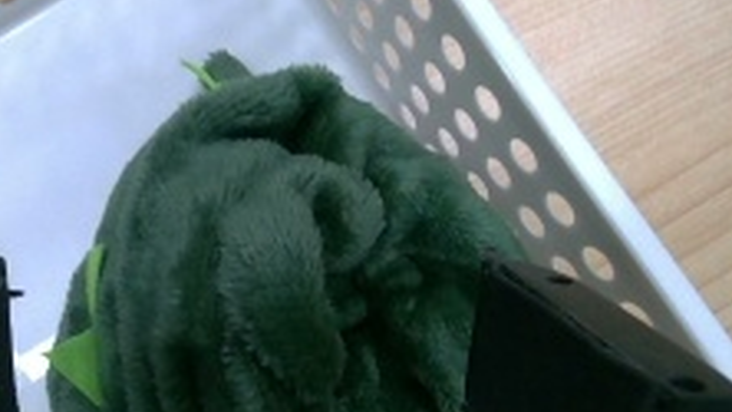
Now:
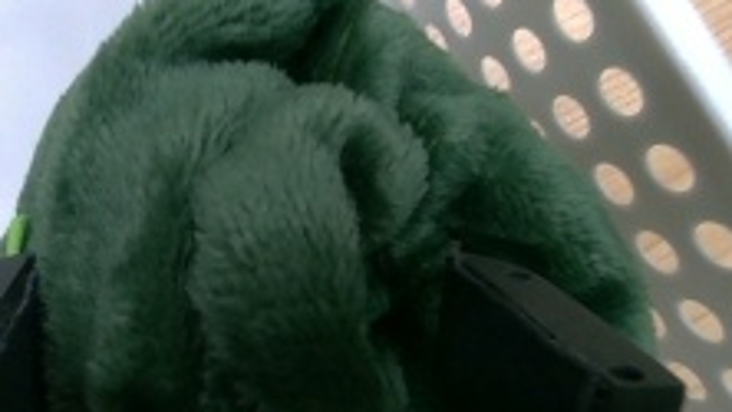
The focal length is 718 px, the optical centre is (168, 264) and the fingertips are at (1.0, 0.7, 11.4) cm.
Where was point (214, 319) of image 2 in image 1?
[231, 298]
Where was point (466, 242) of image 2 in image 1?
[420, 263]
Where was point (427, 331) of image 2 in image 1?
[393, 329]
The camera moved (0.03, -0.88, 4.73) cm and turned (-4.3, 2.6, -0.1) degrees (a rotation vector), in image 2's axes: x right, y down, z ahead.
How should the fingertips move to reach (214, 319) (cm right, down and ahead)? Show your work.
Same point in image 1: (231, 298)
Lens distortion: small
With the camera's turn undone = (231, 298) rotated by (4.3, -2.6, 0.1) degrees = (198, 244)
Shift in y = 244 - 319 = -75 px
Pixels from centre = 244 - 264 = -20 px
Depth = (focal length * move down - pixels from centre * move ahead) / shift = (718 * (-0.88) - (-20) * 4.73) / (-75) = (-631.84 - (-94.6)) / (-75) = -537.24 / (-75) = 7.2 cm
Right of the camera = (x - centre x) * depth / focal length = (214 - 168) * 7.2 / 718 = 0.5 cm
Down from the camera = (y - centre y) * depth / focal length = (319 - 264) * 7.2 / 718 = 0.6 cm
From the fingertips = (right, down, depth) - fingertips = (0.5, 0.6, 7.2) - (1.0, 0.7, 11.4) = (-0.5, -0.1, -4.2) cm
Between the fingers? maybe
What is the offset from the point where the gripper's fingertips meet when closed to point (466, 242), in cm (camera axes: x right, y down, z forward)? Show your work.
Same point in image 1: (420, 263)
Lens distortion: small
With the camera's turn undone = (420, 263) rotated by (4.3, -2.6, 0.1) degrees = (385, 210)
Shift in x = 385 - 466 = -81 px
Pixels from centre = 385 - 168 = 217 px
Depth = (focal length * move right - pixels from centre * move ahead) / shift = (718 * 0.03 - 217 * 4.73) / (-81) = (21.54 - 1026.41) / (-81) = -1004.87 / (-81) = 12.4 cm
Right of the camera = (x - centre x) * depth / focal length = (466 - 168) * 12.4 / 718 = 5.1 cm
Down from the camera = (y - centre y) * depth / focal length = (242 - 264) * 12.4 / 718 = -0.4 cm
From the fingertips = (right, down, depth) - fingertips = (5.1, -0.4, 12.4) - (1.0, 0.7, 11.4) = (4.1, -1.1, 1.0) cm
Between the fingers? maybe
